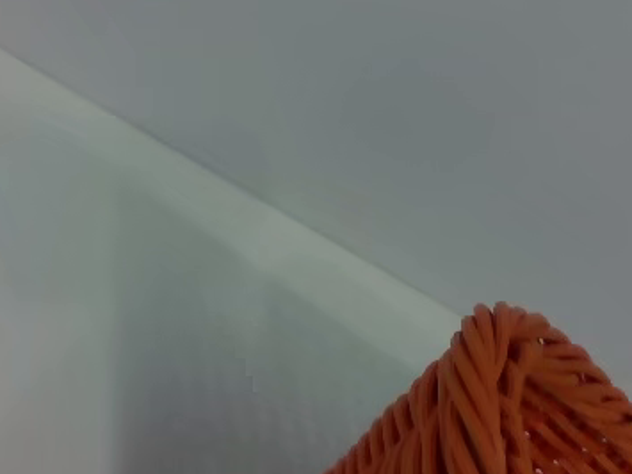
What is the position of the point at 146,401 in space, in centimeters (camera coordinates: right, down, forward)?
(-5.1, 5.0, 32.5)

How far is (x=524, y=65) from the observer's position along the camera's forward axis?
15.20 inches

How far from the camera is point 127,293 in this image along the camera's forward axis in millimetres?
343

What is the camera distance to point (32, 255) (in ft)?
1.041

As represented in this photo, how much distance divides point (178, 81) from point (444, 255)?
0.160m

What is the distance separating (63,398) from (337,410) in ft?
0.444

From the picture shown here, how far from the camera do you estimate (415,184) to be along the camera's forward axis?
43.8cm

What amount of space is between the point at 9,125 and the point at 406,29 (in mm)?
134

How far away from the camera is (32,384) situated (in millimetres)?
292

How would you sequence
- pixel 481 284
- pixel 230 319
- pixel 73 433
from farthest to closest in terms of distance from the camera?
pixel 481 284, pixel 230 319, pixel 73 433

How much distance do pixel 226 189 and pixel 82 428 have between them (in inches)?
5.71

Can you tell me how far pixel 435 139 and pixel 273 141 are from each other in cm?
6.1

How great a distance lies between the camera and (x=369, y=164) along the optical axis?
1.393 feet

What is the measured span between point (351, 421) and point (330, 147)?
0.343ft

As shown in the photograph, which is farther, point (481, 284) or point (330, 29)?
point (481, 284)

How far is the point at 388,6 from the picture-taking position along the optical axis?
1.174ft

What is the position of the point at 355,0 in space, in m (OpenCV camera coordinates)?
(0.012, -0.076, 0.355)

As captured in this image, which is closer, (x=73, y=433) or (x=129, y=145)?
(x=73, y=433)

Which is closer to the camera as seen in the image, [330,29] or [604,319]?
[330,29]

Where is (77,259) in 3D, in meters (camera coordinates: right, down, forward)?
(-0.074, 0.007, 0.332)

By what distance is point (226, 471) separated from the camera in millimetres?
339

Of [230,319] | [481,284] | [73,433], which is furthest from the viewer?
[481,284]

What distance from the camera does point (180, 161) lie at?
40.5cm
